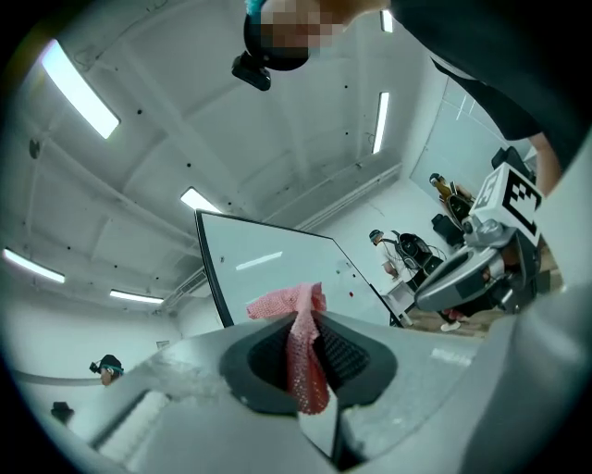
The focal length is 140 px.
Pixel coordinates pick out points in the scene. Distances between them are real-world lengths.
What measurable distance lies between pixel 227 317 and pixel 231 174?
2.61 m

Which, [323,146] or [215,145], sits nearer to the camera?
[215,145]

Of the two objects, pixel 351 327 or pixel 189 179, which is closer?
pixel 351 327

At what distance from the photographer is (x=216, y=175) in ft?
6.79

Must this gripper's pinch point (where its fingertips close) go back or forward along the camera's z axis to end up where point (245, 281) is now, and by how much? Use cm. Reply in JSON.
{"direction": "forward", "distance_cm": 26.1}

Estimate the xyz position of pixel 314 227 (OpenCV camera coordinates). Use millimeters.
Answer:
(347, -325, 3322)

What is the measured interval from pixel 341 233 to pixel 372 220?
826mm

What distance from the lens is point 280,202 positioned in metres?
3.42

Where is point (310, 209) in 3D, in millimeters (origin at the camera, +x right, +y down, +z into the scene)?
(264, -767, 3369)

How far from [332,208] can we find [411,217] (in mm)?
2027

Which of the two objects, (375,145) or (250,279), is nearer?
(250,279)

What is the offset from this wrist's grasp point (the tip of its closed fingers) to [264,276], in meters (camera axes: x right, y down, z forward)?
(-0.123, 0.062, 0.326)

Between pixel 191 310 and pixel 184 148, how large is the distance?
434.6 cm

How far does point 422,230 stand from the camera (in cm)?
271.4

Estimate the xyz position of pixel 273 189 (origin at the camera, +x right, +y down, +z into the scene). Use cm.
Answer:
(-59.1, -116.0, 299.5)

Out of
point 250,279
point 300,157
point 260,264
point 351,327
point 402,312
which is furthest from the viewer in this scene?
point 300,157

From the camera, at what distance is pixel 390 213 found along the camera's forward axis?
10.032 ft

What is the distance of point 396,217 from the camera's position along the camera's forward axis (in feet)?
9.81

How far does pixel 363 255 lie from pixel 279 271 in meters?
2.84

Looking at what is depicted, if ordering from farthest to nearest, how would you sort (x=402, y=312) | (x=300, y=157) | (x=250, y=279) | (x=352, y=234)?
(x=352, y=234), (x=300, y=157), (x=402, y=312), (x=250, y=279)

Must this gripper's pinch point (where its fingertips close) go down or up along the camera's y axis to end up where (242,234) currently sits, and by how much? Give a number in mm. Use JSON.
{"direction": "up", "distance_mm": 77}

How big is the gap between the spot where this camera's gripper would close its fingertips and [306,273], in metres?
0.52

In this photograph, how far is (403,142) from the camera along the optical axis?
2.51 m

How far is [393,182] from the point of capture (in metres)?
3.27

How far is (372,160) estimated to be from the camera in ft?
8.80

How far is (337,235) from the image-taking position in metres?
3.23

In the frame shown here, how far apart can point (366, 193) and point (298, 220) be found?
1965mm
